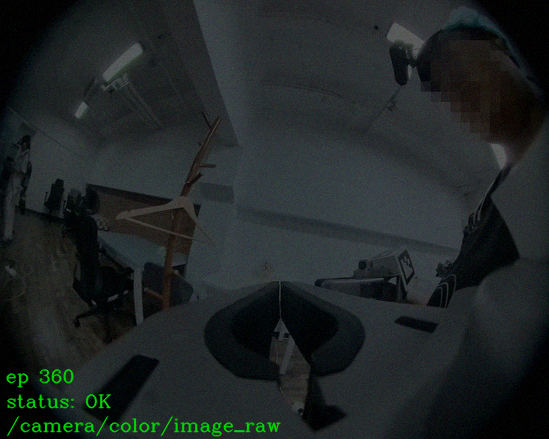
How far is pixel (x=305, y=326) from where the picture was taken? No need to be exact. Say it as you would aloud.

seven centimetres

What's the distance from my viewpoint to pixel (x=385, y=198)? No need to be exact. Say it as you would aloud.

one hundred forty-six centimetres

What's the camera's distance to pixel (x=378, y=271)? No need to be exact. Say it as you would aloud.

eighteen centimetres

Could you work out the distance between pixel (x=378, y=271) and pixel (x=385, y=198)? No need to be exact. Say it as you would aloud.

one hundred eighty-eight centimetres

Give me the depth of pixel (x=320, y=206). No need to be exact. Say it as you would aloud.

one hundred forty-four centimetres

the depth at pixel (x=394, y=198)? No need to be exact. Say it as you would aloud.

one hundred forty-six centimetres

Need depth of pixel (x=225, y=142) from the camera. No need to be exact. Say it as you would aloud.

one hundred thirty-two centimetres

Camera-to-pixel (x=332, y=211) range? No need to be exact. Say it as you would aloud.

one hundred forty-three centimetres

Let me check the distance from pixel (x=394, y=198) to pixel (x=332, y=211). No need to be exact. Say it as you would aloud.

one hundred six centimetres

